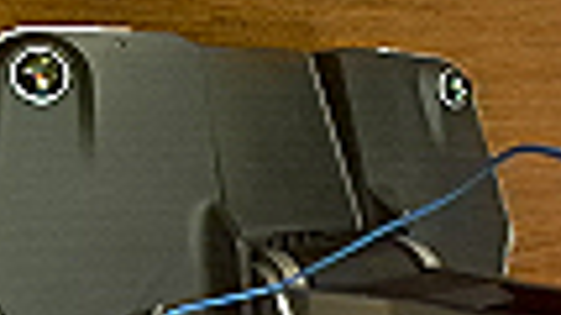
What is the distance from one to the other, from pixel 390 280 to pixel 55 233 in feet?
0.97

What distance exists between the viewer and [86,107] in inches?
17.60

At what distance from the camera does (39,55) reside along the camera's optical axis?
42.6 cm

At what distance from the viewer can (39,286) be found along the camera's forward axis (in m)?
0.40

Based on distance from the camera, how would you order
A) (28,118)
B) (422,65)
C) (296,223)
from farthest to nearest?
(422,65)
(296,223)
(28,118)

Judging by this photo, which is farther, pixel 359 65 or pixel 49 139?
pixel 359 65

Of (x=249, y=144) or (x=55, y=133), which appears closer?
(x=55, y=133)

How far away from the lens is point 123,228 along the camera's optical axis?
43.7 centimetres

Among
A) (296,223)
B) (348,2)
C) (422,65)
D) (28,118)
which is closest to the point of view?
(28,118)

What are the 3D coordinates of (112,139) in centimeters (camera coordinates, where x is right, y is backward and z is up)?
(-16.5, -45.3, 1.8)

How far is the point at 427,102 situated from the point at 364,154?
0.14 metres

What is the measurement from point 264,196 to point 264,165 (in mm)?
38

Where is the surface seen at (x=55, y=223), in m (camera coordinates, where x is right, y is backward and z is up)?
(-0.204, -0.415, -0.060)

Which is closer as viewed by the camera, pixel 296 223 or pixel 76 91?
pixel 76 91

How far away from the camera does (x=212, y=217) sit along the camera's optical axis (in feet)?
1.55

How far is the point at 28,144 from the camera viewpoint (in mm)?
417

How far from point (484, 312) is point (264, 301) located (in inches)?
7.21

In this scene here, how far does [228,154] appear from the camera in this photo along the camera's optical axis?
1.775 ft

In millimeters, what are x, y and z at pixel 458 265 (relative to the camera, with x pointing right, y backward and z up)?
(220, -635, -133)

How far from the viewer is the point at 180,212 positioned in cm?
46.2

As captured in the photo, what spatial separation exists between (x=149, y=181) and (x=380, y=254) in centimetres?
23.0

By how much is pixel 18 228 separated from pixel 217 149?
0.22 metres

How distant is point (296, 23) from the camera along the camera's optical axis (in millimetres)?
779
